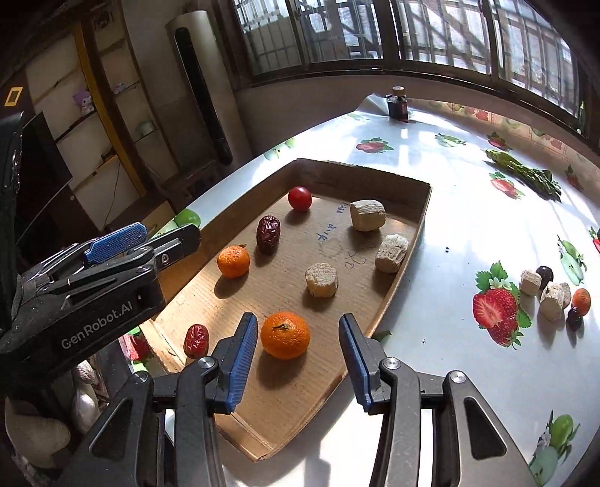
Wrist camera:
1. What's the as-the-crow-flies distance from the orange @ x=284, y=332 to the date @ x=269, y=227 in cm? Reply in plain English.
12.4 centimetres or so.
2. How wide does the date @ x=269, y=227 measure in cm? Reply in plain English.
Somewhere near 2.5 centimetres.
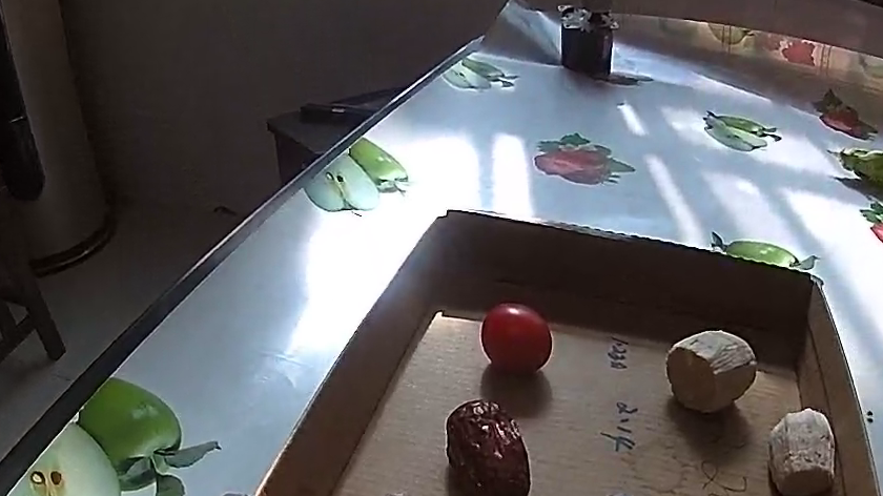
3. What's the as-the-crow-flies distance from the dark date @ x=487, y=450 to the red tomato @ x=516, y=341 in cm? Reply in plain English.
6.4 centimetres or so.
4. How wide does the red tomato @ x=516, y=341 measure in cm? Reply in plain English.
Somewhere near 3.0 centimetres.
